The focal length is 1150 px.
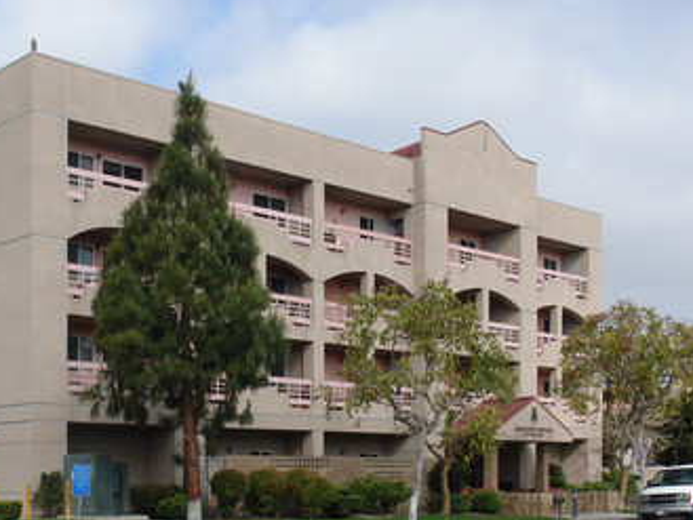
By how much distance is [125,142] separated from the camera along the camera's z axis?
38136 millimetres

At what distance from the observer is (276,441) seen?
140ft

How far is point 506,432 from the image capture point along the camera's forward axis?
47.3 meters

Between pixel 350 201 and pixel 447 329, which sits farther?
pixel 350 201

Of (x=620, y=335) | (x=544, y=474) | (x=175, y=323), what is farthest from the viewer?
(x=544, y=474)

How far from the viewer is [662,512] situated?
4207 cm

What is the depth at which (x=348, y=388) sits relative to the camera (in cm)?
4319

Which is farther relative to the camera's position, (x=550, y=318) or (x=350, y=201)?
(x=550, y=318)

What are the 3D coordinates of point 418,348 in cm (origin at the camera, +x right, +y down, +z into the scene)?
(207, 259, 3389)

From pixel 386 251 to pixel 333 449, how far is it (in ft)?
26.4

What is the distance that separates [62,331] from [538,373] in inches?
1098

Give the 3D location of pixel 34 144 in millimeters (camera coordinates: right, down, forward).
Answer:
(-9521, -3565, 34513)

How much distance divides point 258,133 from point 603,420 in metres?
24.8

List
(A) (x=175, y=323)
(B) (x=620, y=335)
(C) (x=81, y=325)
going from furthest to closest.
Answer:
(B) (x=620, y=335) > (C) (x=81, y=325) > (A) (x=175, y=323)

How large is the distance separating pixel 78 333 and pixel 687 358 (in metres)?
23.1

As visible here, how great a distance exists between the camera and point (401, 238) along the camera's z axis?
47.2m

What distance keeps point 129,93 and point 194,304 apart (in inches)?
389

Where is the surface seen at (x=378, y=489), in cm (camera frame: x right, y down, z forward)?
(107, 780, 3901)

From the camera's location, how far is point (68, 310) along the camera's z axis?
35.2m

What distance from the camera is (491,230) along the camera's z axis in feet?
175

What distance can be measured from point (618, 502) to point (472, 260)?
39.0 feet

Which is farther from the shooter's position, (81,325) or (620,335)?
(620,335)

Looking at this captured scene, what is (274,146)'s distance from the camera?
4186cm
